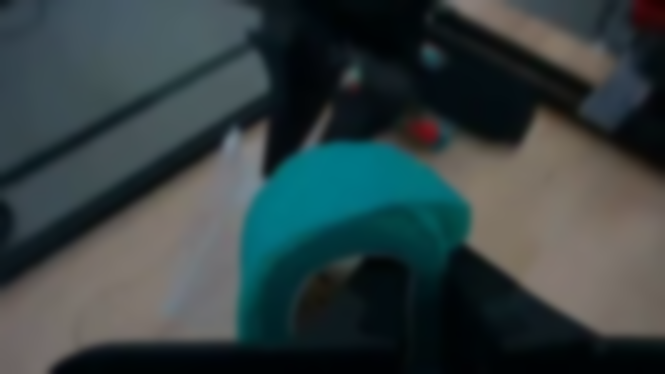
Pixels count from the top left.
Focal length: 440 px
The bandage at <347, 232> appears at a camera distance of 8.6 cm.
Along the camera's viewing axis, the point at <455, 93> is 17.9 cm out.
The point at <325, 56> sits 22.0 cm from the camera.
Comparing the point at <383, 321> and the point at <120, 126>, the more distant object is the point at <120, 126>.
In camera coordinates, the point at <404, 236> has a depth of 8.7 cm.
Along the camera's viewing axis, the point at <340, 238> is 8.6 cm out.
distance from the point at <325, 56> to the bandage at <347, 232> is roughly 15.3 cm
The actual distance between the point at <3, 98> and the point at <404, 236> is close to 203.7 cm.
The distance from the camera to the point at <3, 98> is 170.0 cm.
